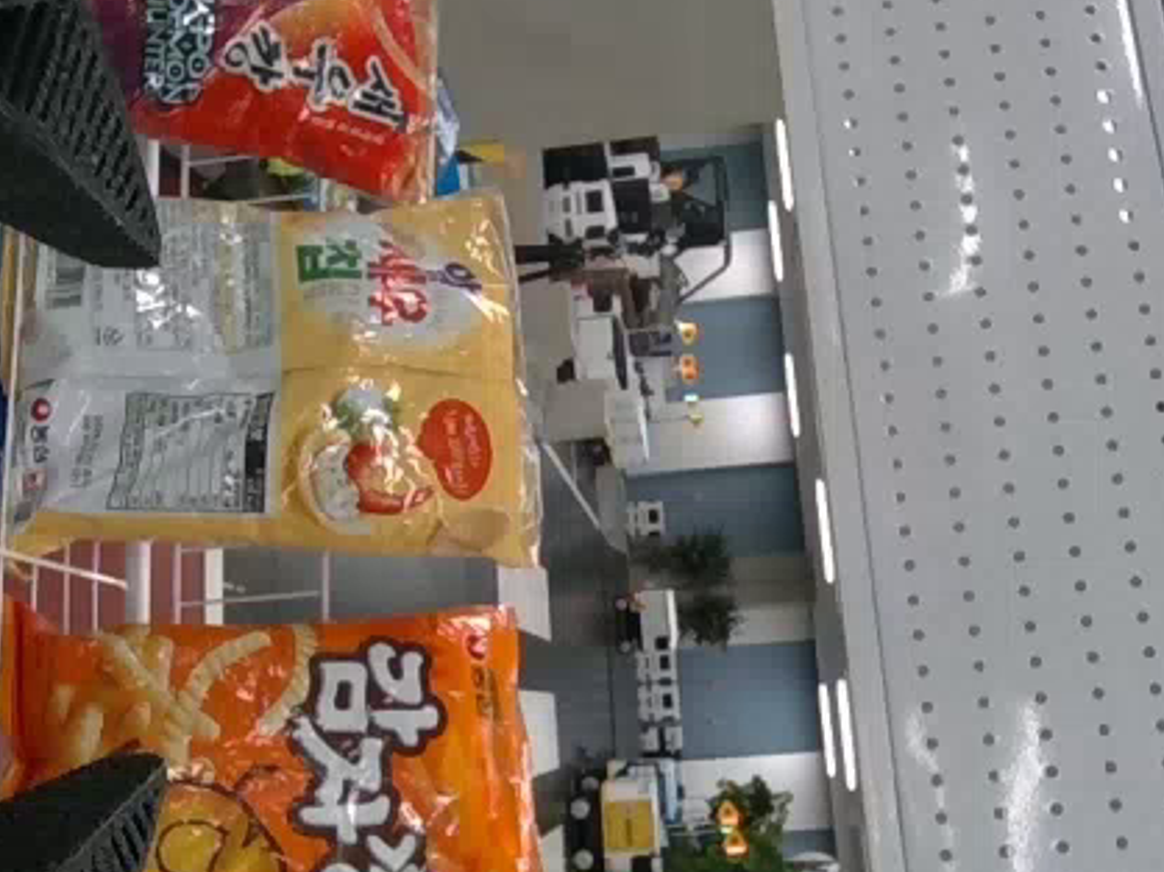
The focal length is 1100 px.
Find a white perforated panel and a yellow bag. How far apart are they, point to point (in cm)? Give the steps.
White perforated panel: pixel (1042, 514), depth: about 49.7 cm
Yellow bag: pixel (279, 388), depth: about 47.0 cm
Offset in the image plane: about 34.3 cm
Depth offset = 49.7 - 47.0 = 2.7 cm
Distance = sqrt(offset in the image plane^2 + depth offset^2) = sqrt(34.3^2 + 2.7^2) = 34.4 cm
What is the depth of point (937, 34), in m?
0.547
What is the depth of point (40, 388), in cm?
45.2
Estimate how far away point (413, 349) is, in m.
0.488
